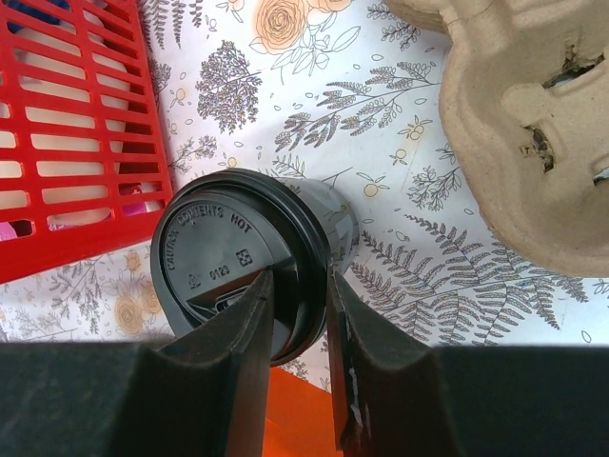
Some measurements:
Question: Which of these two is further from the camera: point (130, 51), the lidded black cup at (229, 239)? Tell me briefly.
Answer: Looks like point (130, 51).

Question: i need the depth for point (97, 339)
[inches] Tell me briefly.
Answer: 15.1 inches.

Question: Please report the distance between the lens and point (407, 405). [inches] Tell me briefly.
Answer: Roughly 1.8 inches.

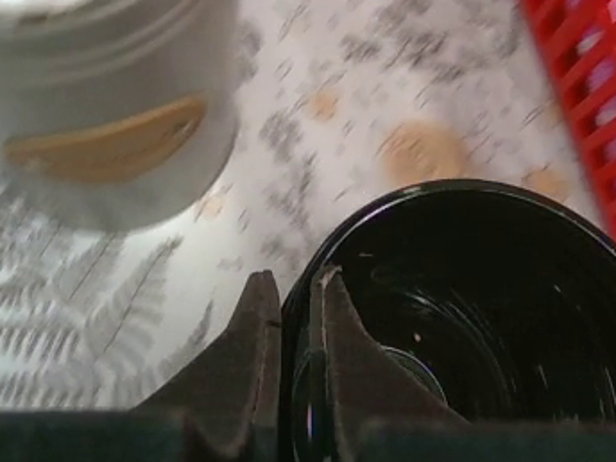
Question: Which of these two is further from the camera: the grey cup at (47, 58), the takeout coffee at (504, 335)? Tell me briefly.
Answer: Looks like the takeout coffee.

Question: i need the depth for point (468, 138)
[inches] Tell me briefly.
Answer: 12.3 inches.

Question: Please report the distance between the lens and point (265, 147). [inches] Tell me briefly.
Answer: Roughly 11.8 inches.

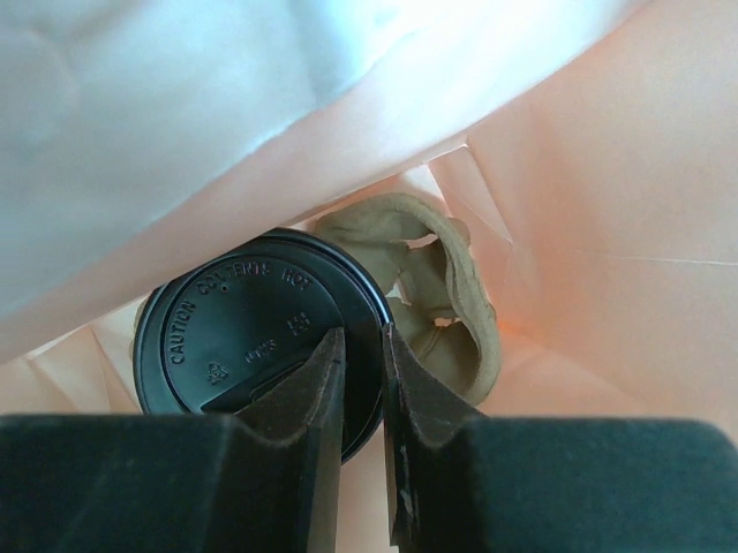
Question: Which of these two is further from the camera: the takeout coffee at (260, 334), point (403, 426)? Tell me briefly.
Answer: Looks like the takeout coffee at (260, 334).

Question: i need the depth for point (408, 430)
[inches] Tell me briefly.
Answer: 2.8 inches.

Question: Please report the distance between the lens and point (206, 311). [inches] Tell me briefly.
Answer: Roughly 6.0 inches.

